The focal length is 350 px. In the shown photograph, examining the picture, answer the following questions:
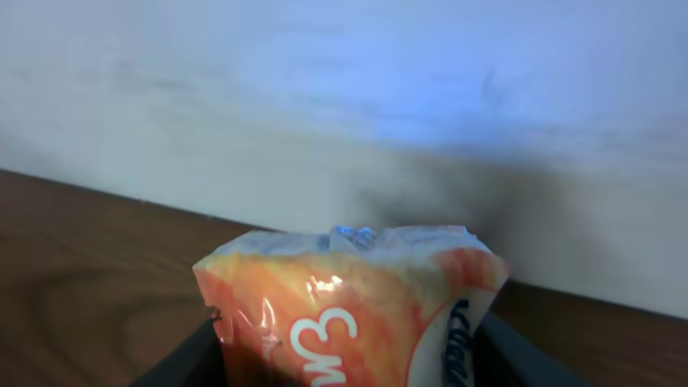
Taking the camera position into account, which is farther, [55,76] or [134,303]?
[134,303]

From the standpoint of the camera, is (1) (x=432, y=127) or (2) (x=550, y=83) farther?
(1) (x=432, y=127)

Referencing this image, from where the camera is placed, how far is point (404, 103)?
15.8cm

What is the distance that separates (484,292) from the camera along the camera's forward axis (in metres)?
0.07

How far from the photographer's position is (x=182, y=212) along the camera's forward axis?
32.1 centimetres

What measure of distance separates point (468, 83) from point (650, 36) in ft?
0.19

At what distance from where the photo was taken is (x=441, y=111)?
0.16 metres

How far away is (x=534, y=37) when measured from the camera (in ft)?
0.40

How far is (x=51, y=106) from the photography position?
25.3cm

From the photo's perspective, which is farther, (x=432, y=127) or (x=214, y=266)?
(x=432, y=127)

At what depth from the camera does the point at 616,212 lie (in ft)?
0.56

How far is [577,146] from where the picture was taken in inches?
5.89

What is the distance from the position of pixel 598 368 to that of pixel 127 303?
0.34m

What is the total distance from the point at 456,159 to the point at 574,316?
0.16 metres

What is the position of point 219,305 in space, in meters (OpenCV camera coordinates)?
(-0.023, 0.022, 0.066)

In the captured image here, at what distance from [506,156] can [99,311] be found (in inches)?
12.05

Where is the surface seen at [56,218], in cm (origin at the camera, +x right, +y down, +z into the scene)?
(-27.4, 2.6, 33.3)

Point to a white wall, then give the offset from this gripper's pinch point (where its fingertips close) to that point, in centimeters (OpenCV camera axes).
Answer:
[344, 98], offset (0.2, -7.9, 7.1)
